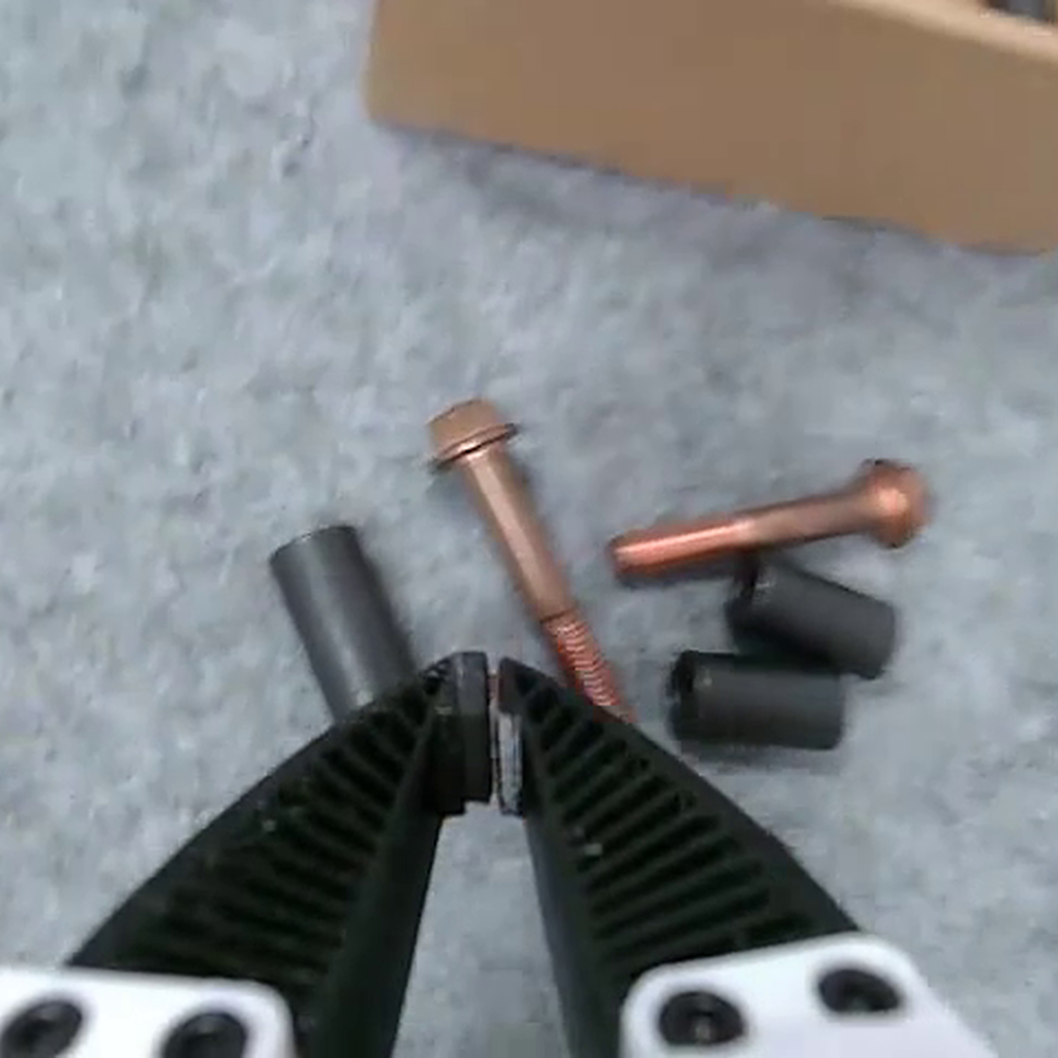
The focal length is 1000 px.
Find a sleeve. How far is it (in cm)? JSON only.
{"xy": [338, 616], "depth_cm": 17.2}
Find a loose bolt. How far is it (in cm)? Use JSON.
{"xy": [519, 532], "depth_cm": 18.5}
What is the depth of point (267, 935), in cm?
8.3
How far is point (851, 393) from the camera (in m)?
0.220
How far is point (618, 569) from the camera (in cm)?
19.7
